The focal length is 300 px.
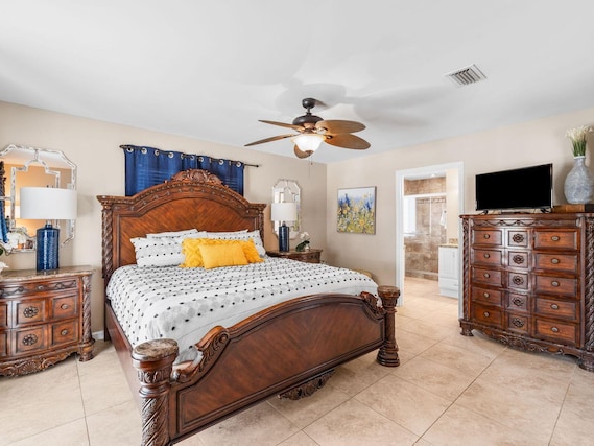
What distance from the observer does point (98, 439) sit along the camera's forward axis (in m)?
1.77

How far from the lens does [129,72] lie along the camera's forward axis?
2325 mm

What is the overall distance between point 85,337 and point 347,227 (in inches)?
161

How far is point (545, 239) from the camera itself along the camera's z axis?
9.72ft

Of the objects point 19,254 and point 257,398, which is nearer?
point 257,398

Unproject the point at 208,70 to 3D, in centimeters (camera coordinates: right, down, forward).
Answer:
(-70, -119, 231)

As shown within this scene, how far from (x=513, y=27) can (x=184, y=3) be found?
1942 mm

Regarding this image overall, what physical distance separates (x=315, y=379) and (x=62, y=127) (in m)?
3.56

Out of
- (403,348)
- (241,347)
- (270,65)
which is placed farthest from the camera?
(403,348)

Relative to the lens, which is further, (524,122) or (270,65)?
(524,122)

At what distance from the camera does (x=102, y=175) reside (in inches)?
132

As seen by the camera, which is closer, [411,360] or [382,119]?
[411,360]

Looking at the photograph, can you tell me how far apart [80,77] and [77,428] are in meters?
2.59

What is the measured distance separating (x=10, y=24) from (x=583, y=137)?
4633 mm

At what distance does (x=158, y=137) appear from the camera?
3.77 meters

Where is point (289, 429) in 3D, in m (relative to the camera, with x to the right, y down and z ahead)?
(-0.05, 1.31, 1.88)

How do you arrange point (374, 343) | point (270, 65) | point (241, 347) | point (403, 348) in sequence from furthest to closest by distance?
point (403, 348), point (374, 343), point (270, 65), point (241, 347)

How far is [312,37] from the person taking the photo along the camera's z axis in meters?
1.90

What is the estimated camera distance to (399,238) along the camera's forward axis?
15.6 feet

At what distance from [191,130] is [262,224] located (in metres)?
1.66

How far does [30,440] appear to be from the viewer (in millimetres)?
1754

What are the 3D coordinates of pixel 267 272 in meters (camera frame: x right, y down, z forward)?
(-0.28, 0.46, 2.78)

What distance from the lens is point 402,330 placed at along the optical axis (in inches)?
145
